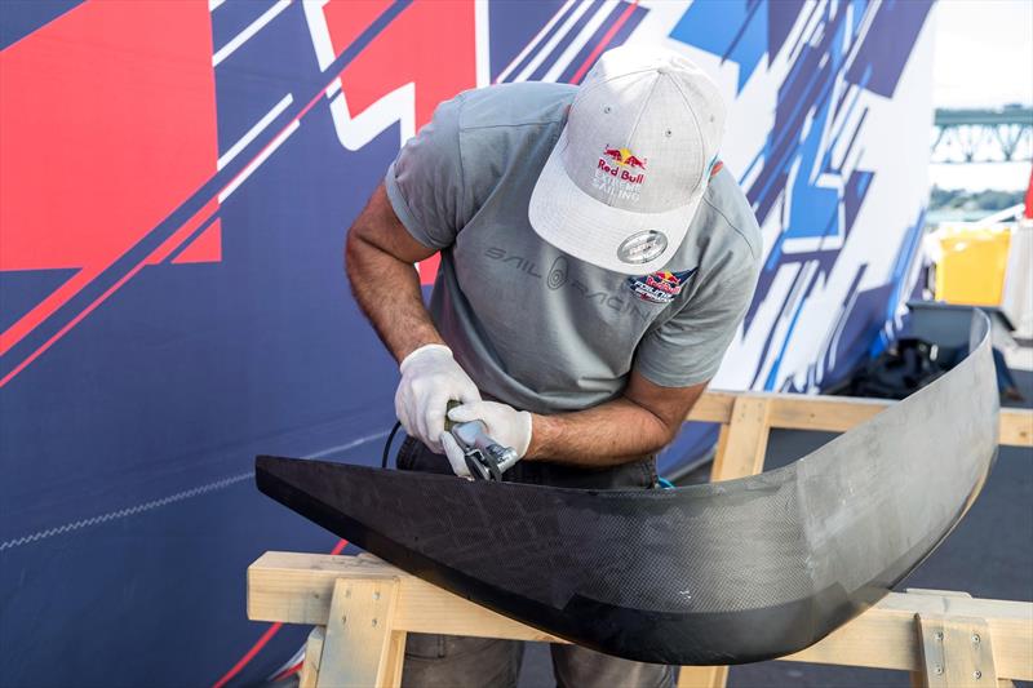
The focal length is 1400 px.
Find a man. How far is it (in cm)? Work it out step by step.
Position in the image: (558, 296)
Edges: (480, 683), (610, 53)
Apparent size = sqrt((610 - 480)^2 + (683 - 53)^2) = 643 px
True size ≈ 94.4 cm
Distance = focal length * true size / apparent size = 1400 * 94.4 / 643 = 205.5 cm
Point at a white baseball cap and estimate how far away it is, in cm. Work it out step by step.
Position in the image: (629, 160)
Edges: (588, 261), (678, 54)
Apparent size = sqrt((678 - 588)^2 + (261 - 54)^2) = 226 px
True size ≈ 29.9 cm
Distance = focal length * true size / apparent size = 1400 * 29.9 / 226 = 185.2 cm
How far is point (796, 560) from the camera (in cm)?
163.8
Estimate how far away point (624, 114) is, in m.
1.82
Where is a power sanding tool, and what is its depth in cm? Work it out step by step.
Position in the image: (480, 449)
Edges: (448, 403), (502, 473)
Apparent size = sqrt((502 - 448)^2 + (473 - 403)^2) = 88 px
True size ≈ 11.6 cm
Distance = focal length * true size / apparent size = 1400 * 11.6 / 88 = 184.5 cm
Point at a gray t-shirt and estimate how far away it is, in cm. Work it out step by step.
Position in the image: (548, 289)
Edges: (395, 160), (715, 367)
Apparent size = sqrt((715 - 395)^2 + (367 - 160)^2) = 381 px
True size ≈ 56.2 cm
Distance = focal length * true size / apparent size = 1400 * 56.2 / 381 = 206.5 cm
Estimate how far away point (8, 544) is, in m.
2.12
